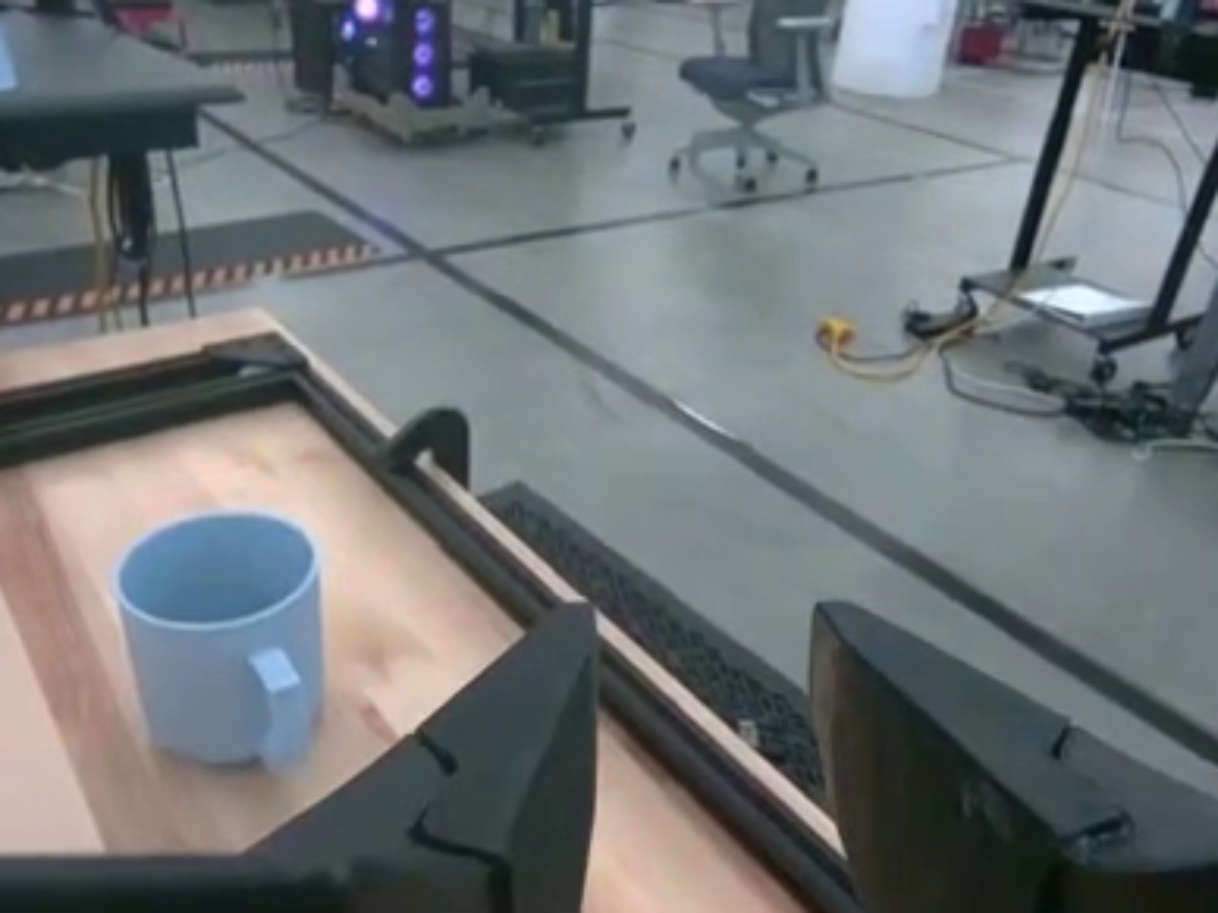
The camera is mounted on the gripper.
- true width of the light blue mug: 0.079 metres
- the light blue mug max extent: 0.114 metres
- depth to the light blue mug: 0.480 metres
